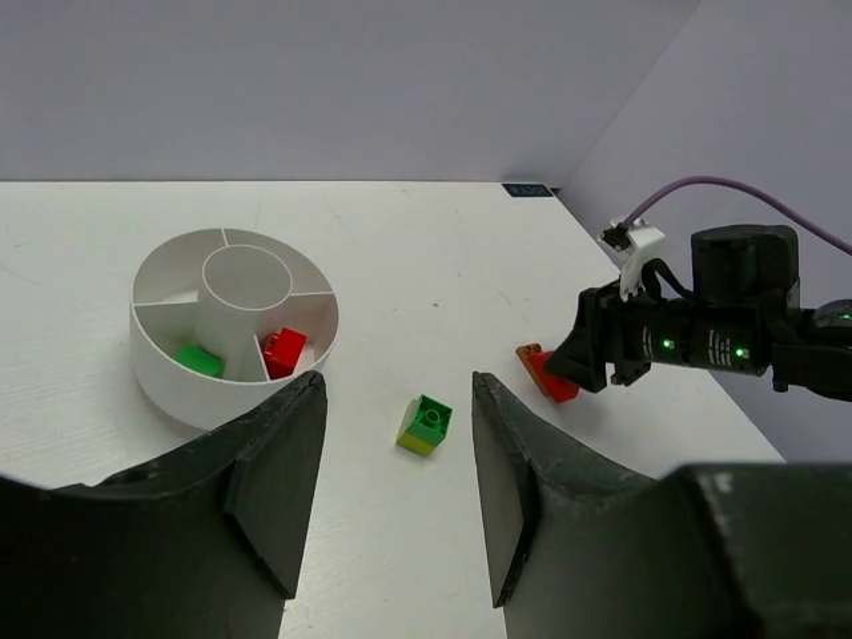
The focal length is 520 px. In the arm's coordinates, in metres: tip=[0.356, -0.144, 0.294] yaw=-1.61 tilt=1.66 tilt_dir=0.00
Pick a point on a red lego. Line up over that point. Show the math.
Red lego: pixel (285, 345)
Spot straight below the gripper: (236, 632)
Offset right in the picture ≈ -0.019 m (measured parallel to the ground, though from here the point appears right of the landing spot)
Offset up in the picture ≈ 0.161 m
Picture right, in the arm's axes = (cos(yaw), sin(yaw)) = (cos(-1.61), sin(-1.61)) = (-0.039, -0.999)
Picture up, in the arm's axes = (-sin(yaw), cos(yaw)) = (0.999, -0.039)
Move = offset right × picture right + offset up × picture up = -0.019 × (-0.039, -0.999) + 0.161 × (0.999, -0.039) = (0.162, 0.013) m
Goal = tip + move = (0.356, -0.144) + (0.162, 0.013) = (0.518, -0.131) m
Length of the move = √(0.162² + 0.013²) = 0.163 m
Lined up before the move (within 0.02 m)? 0.163 ≥ 0.02, so no
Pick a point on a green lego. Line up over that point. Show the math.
Green lego: pixel (424, 426)
Spot straight below the gripper: (236, 632)
Offset right in the picture ≈ 0.112 m
Offset up in the picture ≈ 0.159 m
Picture right, in the arm's axes = (cos(yaw), sin(yaw)) = (cos(-1.61), sin(-1.61)) = (-0.039, -0.999)
Picture up, in the arm's axes = (-sin(yaw), cos(yaw)) = (0.999, -0.039)
Move = offset right × picture right + offset up × picture up = 0.112 × (-0.039, -0.999) + 0.159 × (0.999, -0.039) = (0.154, -0.118) m
Goal = tip + move = (0.356, -0.144) + (0.154, -0.118) = (0.510, -0.262) m
Length of the move = √(0.154² + (-0.118)²) = 0.194 m
Lined up before the move (within 0.02 m)? 0.194 ≥ 0.02, so no
